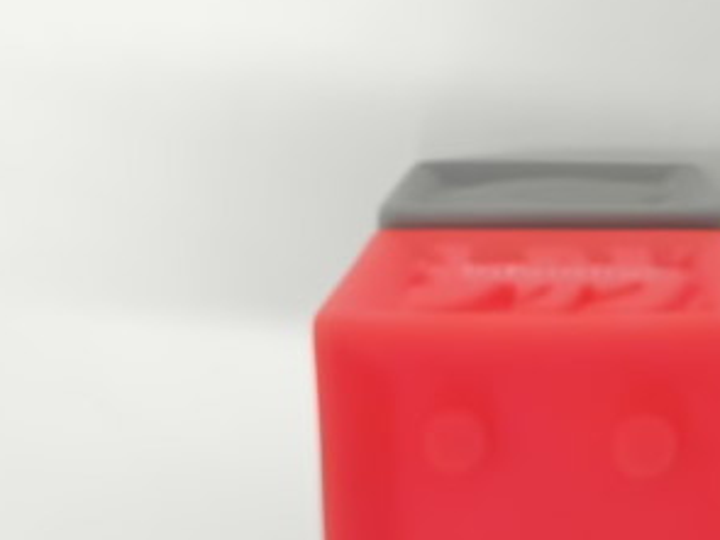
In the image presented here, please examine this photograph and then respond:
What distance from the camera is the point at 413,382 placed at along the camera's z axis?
0.14m

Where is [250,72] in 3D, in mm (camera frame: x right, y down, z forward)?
(-20, -37, 243)

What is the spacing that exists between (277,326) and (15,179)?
0.06 meters

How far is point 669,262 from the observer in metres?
0.16

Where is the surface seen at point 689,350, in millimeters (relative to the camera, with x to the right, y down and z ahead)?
(36, 9, 134)

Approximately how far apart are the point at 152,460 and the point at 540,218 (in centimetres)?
11.1

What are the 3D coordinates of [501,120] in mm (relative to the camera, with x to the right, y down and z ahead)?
(27, -28, 236)

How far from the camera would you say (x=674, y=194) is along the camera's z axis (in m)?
0.22

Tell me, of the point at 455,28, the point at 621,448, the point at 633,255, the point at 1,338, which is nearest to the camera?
the point at 621,448

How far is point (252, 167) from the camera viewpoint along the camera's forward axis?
0.25m

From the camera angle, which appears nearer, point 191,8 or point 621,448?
point 621,448

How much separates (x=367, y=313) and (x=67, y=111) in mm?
127

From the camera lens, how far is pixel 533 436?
0.14m

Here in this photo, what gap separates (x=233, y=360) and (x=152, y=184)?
0.04m

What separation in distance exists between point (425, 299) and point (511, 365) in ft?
0.05

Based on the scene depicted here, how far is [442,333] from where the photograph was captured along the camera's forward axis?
0.14m

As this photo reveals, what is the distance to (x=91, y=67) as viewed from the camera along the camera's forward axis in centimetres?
24.7

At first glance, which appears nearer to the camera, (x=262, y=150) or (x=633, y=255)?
(x=633, y=255)

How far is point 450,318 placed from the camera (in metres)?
0.14

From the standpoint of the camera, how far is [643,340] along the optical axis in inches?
5.31

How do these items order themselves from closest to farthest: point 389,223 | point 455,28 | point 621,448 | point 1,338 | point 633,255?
point 621,448 → point 633,255 → point 389,223 → point 455,28 → point 1,338

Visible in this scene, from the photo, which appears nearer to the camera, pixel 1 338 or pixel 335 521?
pixel 335 521

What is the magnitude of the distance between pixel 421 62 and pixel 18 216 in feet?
0.28
